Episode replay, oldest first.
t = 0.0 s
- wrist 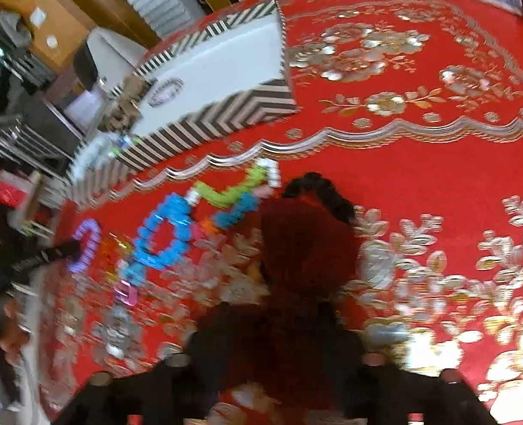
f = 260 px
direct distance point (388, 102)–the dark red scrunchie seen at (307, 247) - 0.14 meters
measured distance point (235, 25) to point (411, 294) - 0.39 meters
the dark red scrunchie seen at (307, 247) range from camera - 0.10 meters
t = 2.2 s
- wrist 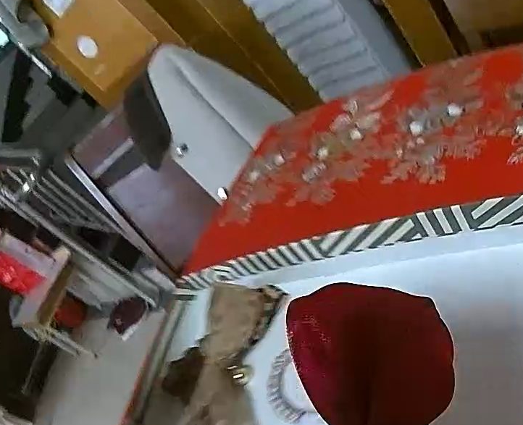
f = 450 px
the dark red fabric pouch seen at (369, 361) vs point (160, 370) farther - point (160, 370)
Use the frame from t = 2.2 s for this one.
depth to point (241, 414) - 0.26 meters
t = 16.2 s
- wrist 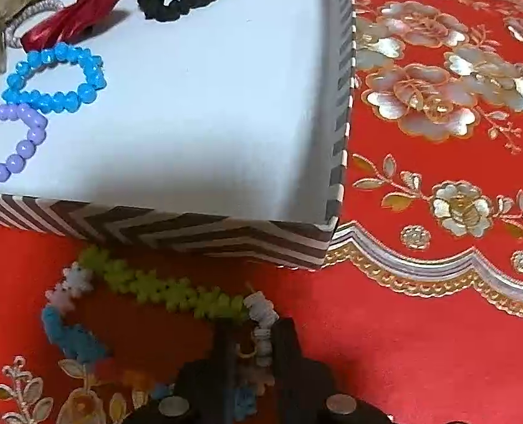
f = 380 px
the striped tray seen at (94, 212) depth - 0.11 meters
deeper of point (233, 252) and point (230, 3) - point (230, 3)
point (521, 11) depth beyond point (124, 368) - 0.11 meters
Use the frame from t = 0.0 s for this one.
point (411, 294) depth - 0.11 meters
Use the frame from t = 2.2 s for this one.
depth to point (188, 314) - 0.37 meters
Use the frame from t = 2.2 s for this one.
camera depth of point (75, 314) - 2.99 meters
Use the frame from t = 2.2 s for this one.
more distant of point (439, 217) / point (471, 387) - point (439, 217)
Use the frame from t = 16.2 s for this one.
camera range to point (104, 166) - 0.16 meters
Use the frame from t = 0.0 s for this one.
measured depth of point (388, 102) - 0.17 meters
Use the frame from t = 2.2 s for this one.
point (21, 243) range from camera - 2.48 meters
